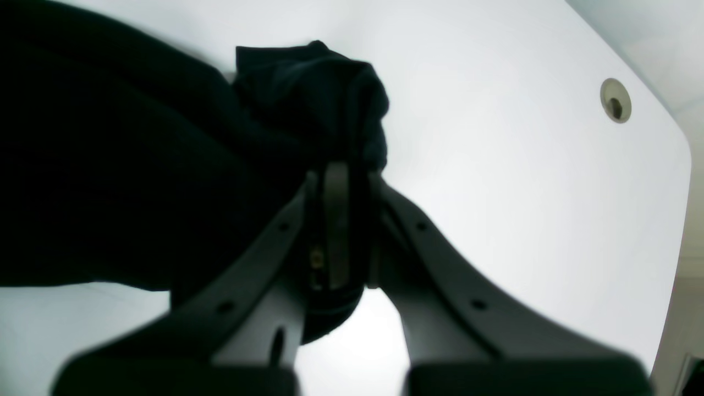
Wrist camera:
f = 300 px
- What's the extra depth of the surface at (576, 52) beyond the surface at (69, 291)? Answer in a sentence.
- My estimate is 0.198 m.
- how far away is the surface at (69, 291) from the surface at (578, 176)
Tell me briefly.
- roughly 0.505 m
- Length of the straight line joining the surface at (580, 130) and the surface at (599, 118)? Tell me briefly.
- About 0.046 m apart.
- Straight-line distance, the surface at (612, 290) to the surface at (500, 146)? Answer in a sentence.
- It comes to 0.238 m.
- depth from camera for the surface at (599, 118)
Tell me briefly.
- Roughly 0.397 m.
- What distance separates the surface at (500, 146) from the camera? Answer in a sentence.
- The surface at (500, 146) sits about 0.333 m away.
